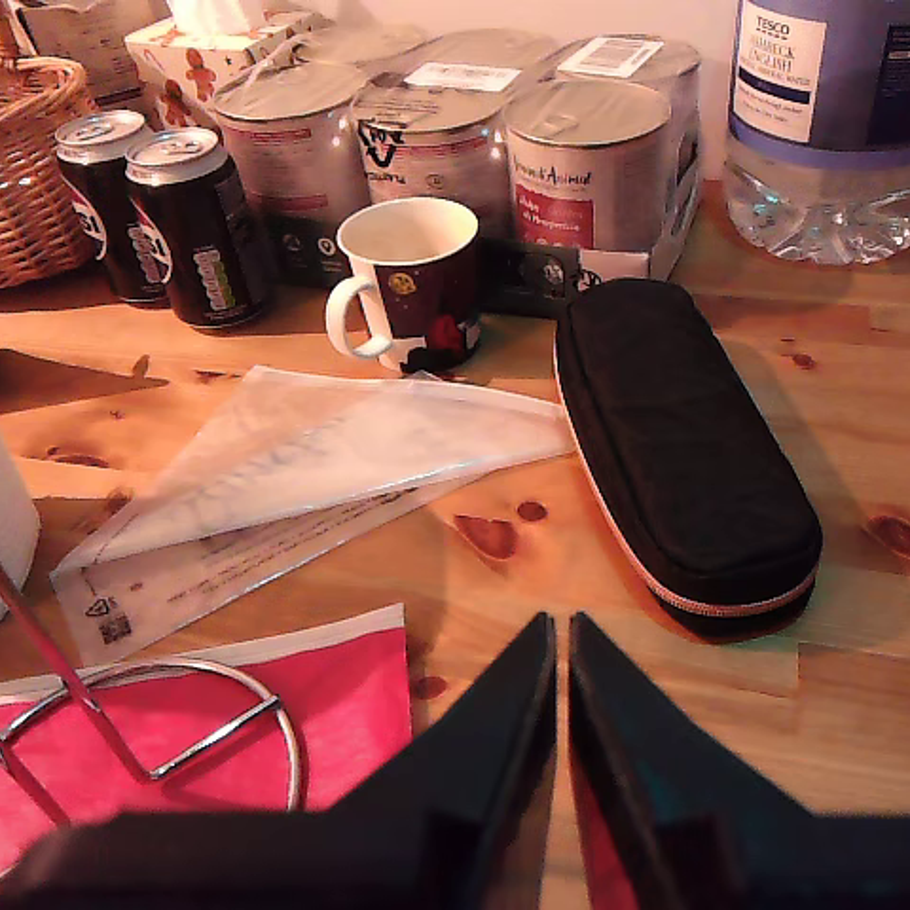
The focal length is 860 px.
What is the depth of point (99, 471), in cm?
47.5
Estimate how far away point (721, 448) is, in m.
0.404
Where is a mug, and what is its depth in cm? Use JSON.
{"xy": [427, 308], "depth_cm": 50.1}
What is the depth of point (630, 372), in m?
0.455
